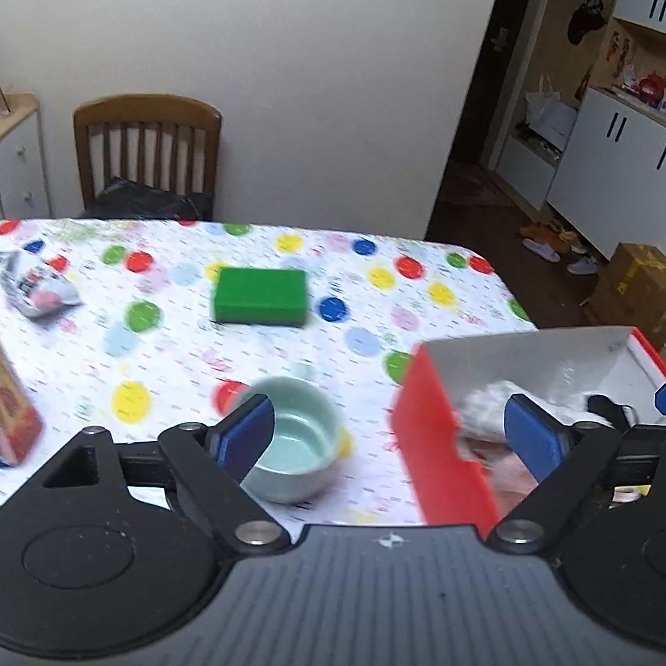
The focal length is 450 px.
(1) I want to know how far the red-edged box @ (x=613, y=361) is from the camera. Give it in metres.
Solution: It's 0.460 metres away.
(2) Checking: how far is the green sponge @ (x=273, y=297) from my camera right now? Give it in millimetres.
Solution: 459 millimetres.
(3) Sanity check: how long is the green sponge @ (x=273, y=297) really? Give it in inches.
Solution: It comes to about 4.0 inches.
